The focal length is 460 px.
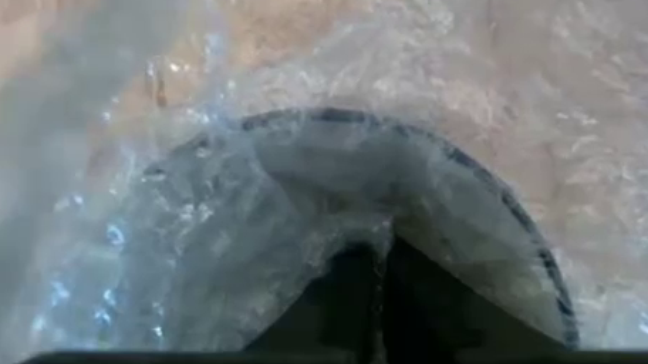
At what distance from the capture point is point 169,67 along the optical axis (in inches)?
7.62

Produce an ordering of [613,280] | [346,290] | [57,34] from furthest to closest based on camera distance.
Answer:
[57,34] → [613,280] → [346,290]

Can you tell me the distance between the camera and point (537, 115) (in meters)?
0.164

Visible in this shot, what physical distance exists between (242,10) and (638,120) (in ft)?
0.519

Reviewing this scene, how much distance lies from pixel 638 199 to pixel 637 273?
0.026 metres

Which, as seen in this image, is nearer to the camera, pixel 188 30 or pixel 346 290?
pixel 346 290

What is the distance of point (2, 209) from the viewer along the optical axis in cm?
19.7

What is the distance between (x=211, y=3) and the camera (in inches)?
7.66

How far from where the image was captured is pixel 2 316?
0.618 ft

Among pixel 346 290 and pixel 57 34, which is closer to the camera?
pixel 346 290

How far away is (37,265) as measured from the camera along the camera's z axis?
0.617 feet

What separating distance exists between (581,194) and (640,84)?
0.048m

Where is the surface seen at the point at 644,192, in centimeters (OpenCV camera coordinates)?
(11.2, 0.4, 15.7)

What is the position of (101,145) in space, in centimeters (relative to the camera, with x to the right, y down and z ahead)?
(-9.3, -1.5, 19.5)

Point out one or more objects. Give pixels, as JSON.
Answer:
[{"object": "bubble wrap", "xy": [351, 132]}]

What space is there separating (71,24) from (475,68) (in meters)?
0.174

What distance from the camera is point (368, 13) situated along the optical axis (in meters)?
0.178

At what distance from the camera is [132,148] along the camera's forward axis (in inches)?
7.49
